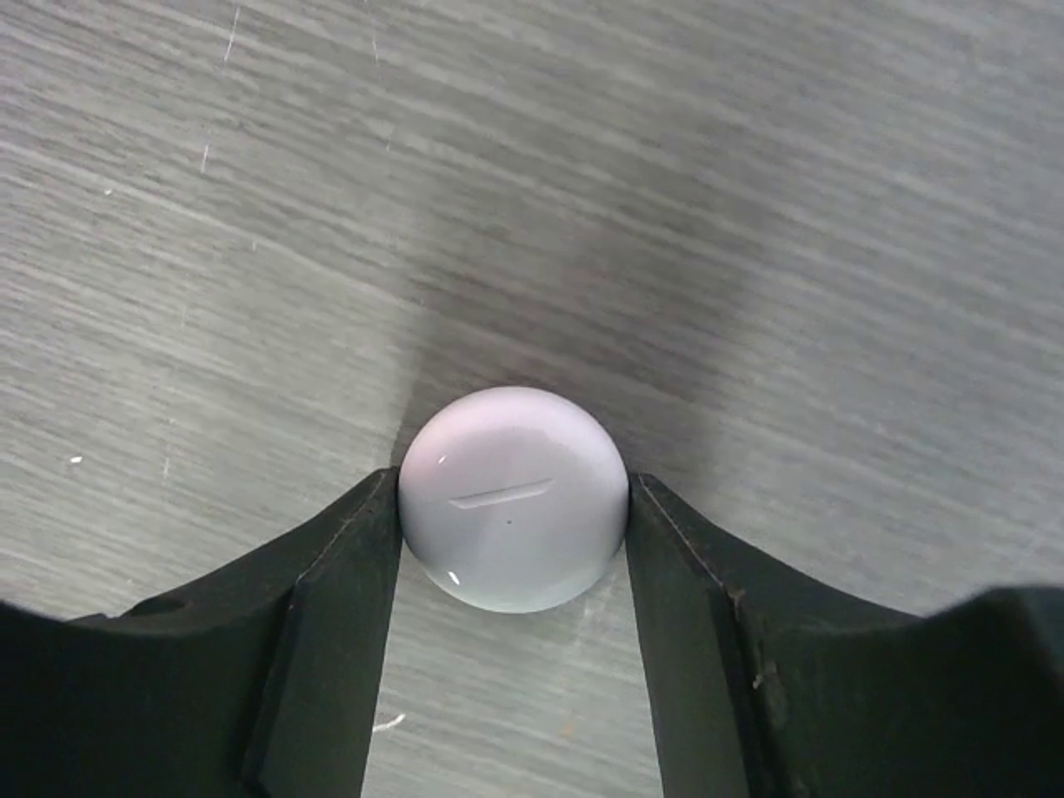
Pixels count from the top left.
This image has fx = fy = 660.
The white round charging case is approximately 4.6cm in width.
